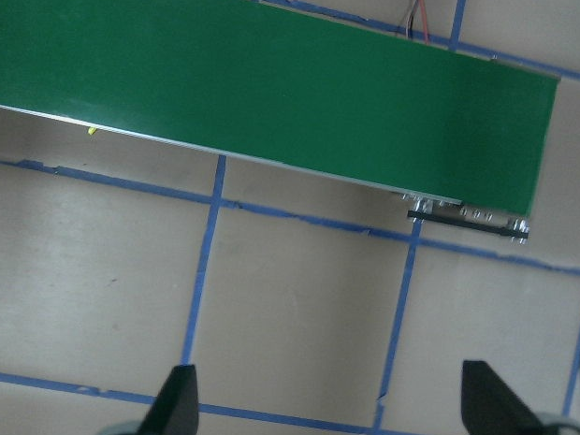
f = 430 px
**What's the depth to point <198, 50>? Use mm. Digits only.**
416

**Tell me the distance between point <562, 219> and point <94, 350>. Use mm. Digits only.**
581

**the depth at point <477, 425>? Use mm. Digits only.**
132

